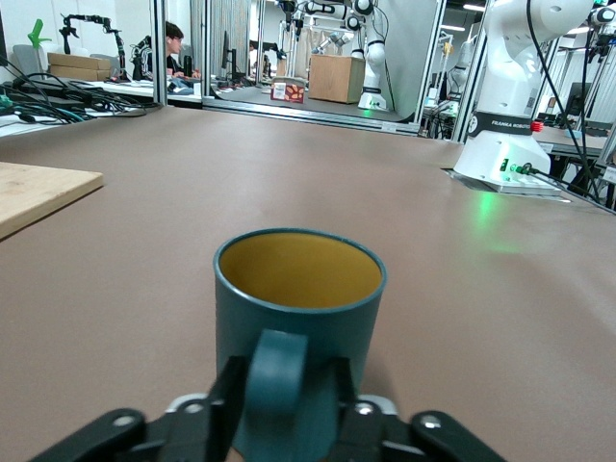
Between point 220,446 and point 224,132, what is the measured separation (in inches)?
41.39

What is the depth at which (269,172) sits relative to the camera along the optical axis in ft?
2.327

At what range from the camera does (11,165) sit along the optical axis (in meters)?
0.509

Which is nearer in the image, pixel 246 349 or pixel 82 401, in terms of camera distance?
pixel 246 349

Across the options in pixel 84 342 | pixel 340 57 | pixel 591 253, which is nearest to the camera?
pixel 84 342

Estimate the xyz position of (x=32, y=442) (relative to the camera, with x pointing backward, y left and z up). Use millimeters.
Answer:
(-177, 133, -99)

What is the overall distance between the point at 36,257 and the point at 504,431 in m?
0.386

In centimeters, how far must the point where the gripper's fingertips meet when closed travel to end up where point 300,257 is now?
6.3

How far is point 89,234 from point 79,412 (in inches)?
9.32

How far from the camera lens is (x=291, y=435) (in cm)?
13.9

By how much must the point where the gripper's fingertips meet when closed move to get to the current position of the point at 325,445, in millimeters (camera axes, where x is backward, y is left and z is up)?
(-1, -17, -31)

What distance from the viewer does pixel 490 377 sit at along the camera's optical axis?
0.254 metres

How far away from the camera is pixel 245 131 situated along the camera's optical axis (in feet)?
3.764

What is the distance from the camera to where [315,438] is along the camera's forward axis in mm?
157

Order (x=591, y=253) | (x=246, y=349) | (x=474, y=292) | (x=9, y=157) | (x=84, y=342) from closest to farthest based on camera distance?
(x=246, y=349) → (x=84, y=342) → (x=474, y=292) → (x=591, y=253) → (x=9, y=157)

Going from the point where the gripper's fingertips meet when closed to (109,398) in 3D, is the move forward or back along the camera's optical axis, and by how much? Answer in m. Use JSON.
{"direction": "forward", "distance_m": 0.040}

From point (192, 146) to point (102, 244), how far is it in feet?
1.757

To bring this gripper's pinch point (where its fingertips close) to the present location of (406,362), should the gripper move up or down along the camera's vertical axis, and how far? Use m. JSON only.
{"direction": "down", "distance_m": 0.027}

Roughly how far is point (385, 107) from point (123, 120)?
199.1 centimetres

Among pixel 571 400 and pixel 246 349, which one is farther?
pixel 571 400

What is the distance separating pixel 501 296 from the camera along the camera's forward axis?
0.363 m

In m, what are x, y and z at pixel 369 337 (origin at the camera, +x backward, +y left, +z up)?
(-0.161, -0.025, -0.044)

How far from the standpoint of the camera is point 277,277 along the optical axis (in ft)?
0.665

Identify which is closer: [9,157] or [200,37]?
[9,157]

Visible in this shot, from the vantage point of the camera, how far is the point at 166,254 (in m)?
0.364

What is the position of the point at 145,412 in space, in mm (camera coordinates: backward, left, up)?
(-199, 89, -95)

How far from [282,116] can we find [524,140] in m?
1.460
